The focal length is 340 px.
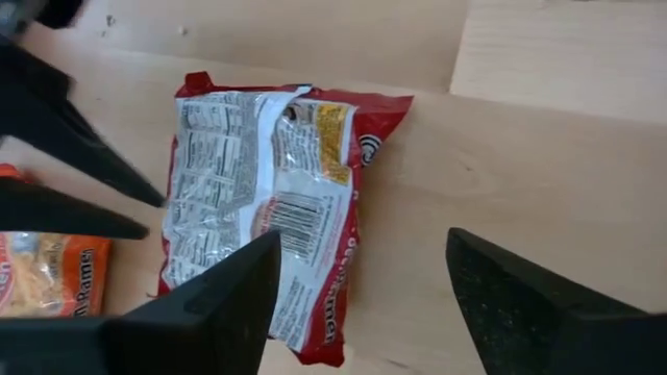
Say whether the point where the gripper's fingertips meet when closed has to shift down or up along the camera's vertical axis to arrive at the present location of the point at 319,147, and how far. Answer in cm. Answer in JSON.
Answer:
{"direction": "up", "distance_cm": 3.6}

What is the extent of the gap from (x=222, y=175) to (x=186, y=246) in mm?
45

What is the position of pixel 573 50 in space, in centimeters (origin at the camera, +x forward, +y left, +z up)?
(14.1, -10.2, 5.8)

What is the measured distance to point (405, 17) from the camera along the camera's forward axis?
16.0cm

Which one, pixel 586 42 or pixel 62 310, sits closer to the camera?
pixel 586 42

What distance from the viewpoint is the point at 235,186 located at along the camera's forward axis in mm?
164

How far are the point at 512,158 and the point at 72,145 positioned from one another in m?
0.188

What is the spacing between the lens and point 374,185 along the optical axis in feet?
0.576

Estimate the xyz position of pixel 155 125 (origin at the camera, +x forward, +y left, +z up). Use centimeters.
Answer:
(21.6, 11.3, 4.0)

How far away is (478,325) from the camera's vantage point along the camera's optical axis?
3.45 inches

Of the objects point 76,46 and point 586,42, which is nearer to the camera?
point 586,42

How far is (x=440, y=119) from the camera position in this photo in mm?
161

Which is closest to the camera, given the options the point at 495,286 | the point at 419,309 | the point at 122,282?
the point at 495,286

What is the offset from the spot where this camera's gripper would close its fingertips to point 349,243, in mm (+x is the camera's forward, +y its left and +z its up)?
(36, 3, -5)

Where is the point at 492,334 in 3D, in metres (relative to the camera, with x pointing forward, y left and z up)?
(0.082, -0.039, -0.036)

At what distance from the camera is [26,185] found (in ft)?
0.489

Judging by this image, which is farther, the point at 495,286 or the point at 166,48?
the point at 166,48

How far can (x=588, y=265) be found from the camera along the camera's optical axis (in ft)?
0.490

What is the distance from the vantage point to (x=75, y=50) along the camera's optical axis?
0.230 metres

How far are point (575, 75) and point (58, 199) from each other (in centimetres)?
22.8

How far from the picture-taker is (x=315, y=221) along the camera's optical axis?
0.149 meters

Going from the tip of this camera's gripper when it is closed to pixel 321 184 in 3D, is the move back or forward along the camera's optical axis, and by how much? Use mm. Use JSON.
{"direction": "forward", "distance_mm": 36}

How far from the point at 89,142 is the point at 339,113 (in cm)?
10.7

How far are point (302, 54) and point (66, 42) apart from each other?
0.584 feet

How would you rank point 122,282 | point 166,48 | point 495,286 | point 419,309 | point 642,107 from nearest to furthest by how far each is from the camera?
1. point 495,286
2. point 642,107
3. point 419,309
4. point 166,48
5. point 122,282

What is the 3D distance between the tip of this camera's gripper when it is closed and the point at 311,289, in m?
0.056

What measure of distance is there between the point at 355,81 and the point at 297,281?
0.102m
